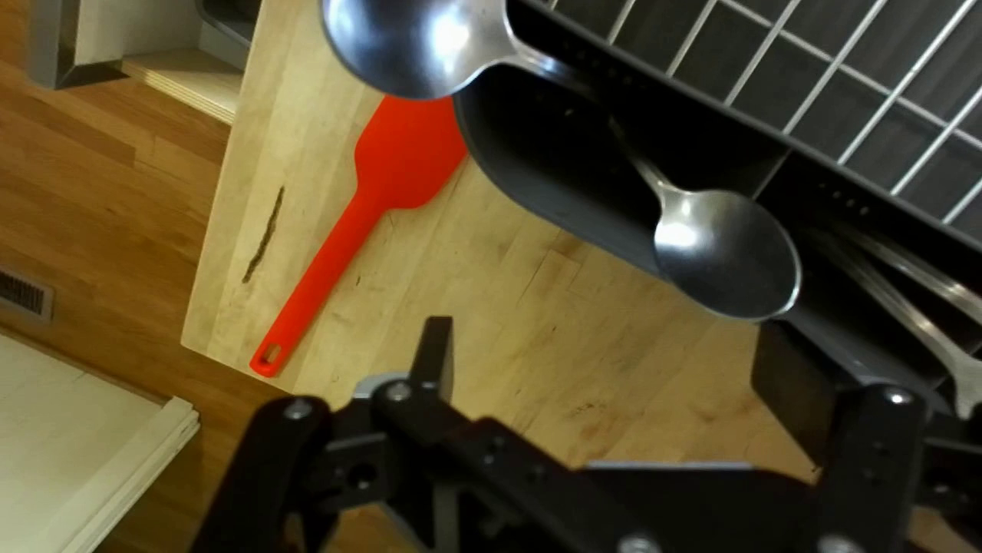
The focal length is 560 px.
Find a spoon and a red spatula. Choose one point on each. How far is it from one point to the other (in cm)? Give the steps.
Spoon: at (727, 258), depth ~ 16.6 cm
Red spatula: at (410, 150), depth ~ 32.8 cm
Difference in the image plane ~ 13.6 cm
Depth difference = 32.8 - 16.6 = 16.2 cm
Distance = sqrt(difference in the image plane**2 + depth difference**2) = sqrt(13.6**2 + 16.2**2) = 21.2 cm
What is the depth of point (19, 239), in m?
1.51
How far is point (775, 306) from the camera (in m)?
0.16
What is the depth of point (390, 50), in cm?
12.9
